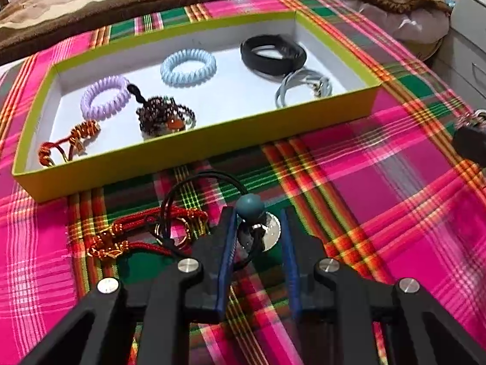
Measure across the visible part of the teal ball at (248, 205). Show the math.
Physical span ≈ 1.3 cm
Opposite edges: (240, 197), (260, 217)
Apparent span = √((260 − 240)² + (217 − 197)²) = 28 px
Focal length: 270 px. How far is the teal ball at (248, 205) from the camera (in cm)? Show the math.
Distance from the camera = focal length × physical span / apparent span = 270 × 1.3 / 28 = 12.5 cm
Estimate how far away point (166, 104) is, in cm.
18.4
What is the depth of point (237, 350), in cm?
10.2
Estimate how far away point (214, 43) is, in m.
0.264
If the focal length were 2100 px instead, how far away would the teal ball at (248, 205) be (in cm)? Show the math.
Distance from the camera = focal length × physical span / apparent span = 2100 × 1.3 / 28 = 97.5 cm
